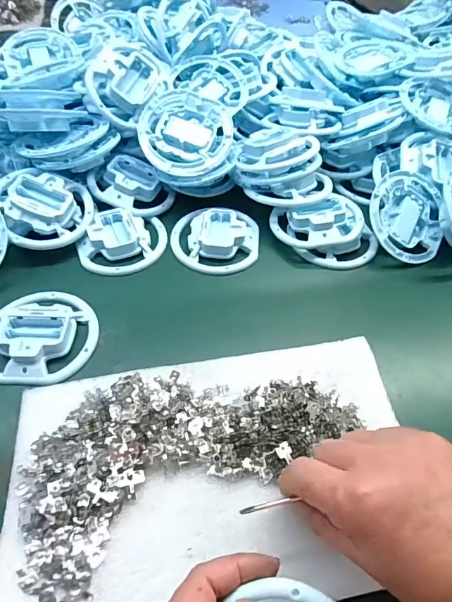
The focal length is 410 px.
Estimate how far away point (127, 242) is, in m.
0.437
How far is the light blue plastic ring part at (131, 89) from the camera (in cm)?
48.7
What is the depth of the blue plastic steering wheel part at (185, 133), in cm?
47.4
